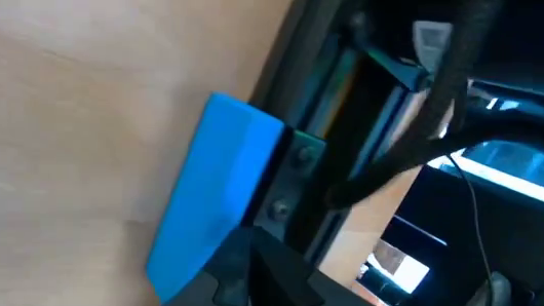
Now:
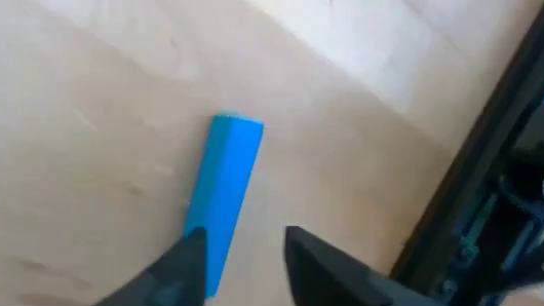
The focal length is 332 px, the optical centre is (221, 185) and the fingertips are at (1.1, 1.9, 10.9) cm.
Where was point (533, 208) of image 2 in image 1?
[398, 71]
